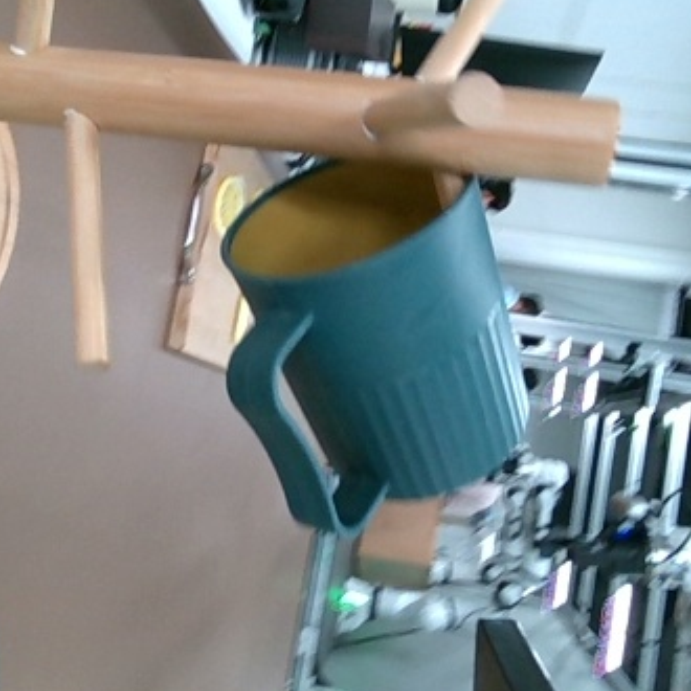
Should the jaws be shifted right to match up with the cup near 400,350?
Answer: yep
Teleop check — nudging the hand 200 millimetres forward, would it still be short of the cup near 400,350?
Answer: nope
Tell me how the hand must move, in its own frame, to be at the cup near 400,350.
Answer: right: 42 millimetres / up: 49 millimetres / forward: 76 millimetres
